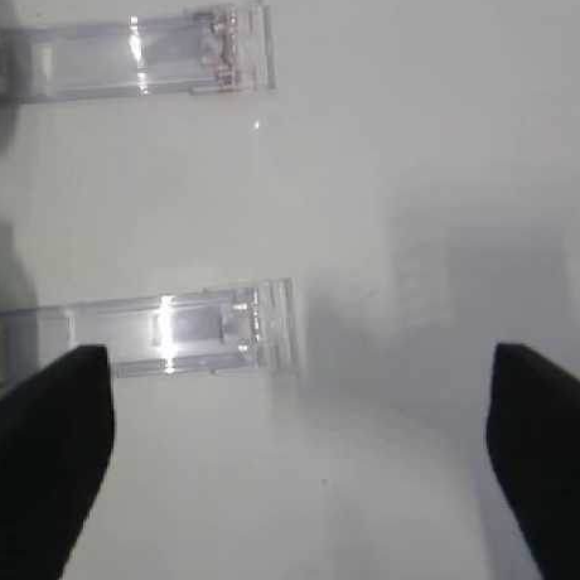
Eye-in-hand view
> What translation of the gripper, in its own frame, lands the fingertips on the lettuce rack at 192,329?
left by 1.9 in / down by 2.4 in / forward by 5.5 in
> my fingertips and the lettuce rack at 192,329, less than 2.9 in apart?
nope
